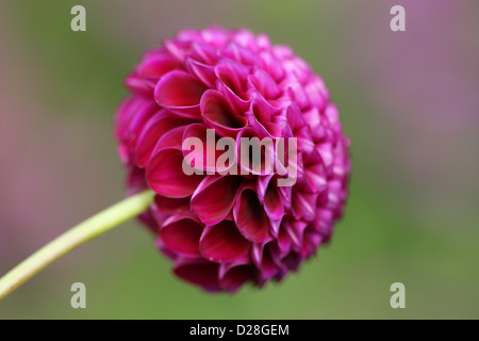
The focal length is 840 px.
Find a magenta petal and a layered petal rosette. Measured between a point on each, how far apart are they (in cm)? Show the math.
Magenta petal: at (251, 216), depth ~ 16.6 cm
Layered petal rosette: at (234, 191), depth ~ 16.7 cm
Gap across the image ~ 0.6 cm
Depth gap = 16.7 - 16.6 = 0.1 cm
Distance = sqrt(gap across the image**2 + depth gap**2) = sqrt(0.6**2 + 0.1**2) = 0.6 cm
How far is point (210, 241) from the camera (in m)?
0.168
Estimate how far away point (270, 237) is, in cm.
16.6
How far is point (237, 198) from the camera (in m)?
0.163
